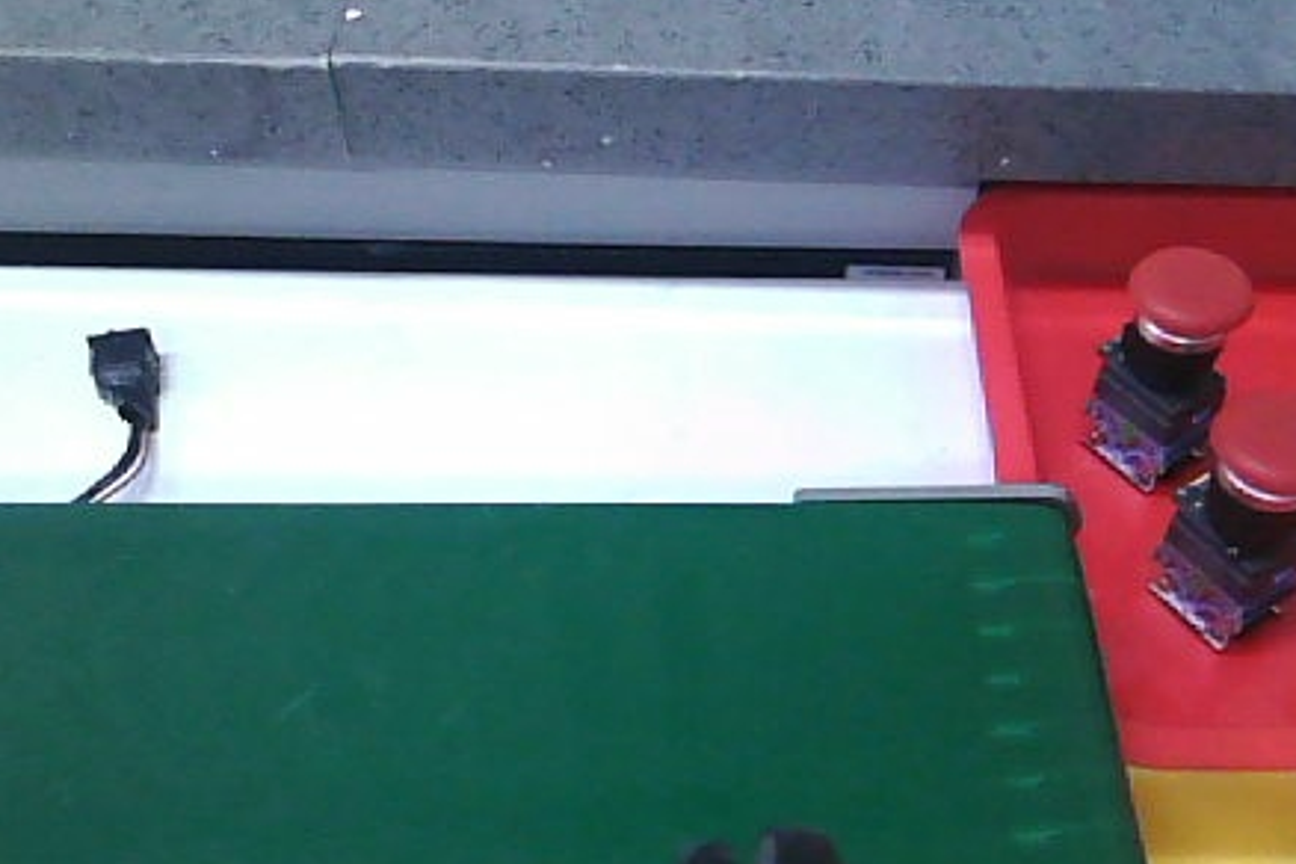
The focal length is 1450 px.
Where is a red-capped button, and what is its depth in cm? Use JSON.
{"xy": [1190, 294], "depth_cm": 44.3}
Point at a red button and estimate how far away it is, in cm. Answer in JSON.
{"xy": [1282, 448], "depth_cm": 40.3}
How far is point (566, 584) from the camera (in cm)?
38.0
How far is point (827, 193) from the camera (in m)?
0.538
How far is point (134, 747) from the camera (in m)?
0.346
